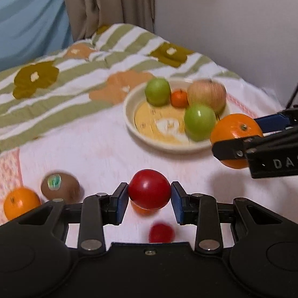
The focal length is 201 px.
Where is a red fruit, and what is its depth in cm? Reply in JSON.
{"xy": [149, 189], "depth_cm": 13.6}
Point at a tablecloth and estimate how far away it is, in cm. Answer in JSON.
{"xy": [100, 149], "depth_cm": 33.5}
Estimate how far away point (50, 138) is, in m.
0.357
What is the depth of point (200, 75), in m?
0.776
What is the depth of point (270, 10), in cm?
64.9
